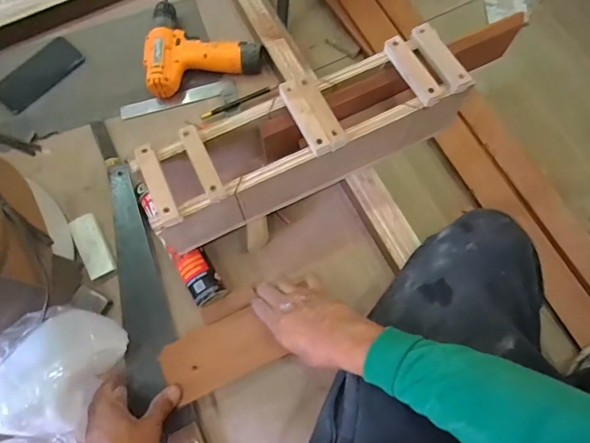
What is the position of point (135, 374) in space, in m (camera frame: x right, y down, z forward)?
(-0.214, 0.206, 0.557)

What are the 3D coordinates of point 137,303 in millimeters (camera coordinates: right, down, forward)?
(-225, 117, 589)

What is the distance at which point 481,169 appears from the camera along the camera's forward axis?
0.967 m

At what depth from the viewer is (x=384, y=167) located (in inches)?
43.34

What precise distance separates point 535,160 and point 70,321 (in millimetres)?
1045

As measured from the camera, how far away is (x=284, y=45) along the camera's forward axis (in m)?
0.688

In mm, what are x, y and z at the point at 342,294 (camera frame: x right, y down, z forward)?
(72, 110, 623)

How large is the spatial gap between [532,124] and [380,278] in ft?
2.261

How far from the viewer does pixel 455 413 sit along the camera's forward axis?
0.363 m

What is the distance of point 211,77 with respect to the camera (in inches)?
28.28

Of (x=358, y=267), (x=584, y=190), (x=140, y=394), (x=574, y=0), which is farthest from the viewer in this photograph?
(x=574, y=0)

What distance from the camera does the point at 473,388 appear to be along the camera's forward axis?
35.4 cm

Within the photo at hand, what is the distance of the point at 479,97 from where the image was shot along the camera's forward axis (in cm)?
100.9

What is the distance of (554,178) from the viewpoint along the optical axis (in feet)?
3.306

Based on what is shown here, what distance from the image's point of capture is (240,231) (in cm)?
65.4

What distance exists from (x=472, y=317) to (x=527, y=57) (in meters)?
1.020

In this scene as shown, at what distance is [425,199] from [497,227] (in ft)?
1.801

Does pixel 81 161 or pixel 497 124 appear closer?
pixel 81 161

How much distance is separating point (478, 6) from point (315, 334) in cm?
108.9

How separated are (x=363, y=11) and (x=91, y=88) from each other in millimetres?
728

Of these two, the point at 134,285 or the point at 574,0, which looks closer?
the point at 134,285

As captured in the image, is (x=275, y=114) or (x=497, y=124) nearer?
(x=275, y=114)

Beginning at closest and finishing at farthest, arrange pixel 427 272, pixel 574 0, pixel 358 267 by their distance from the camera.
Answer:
pixel 427 272 < pixel 358 267 < pixel 574 0
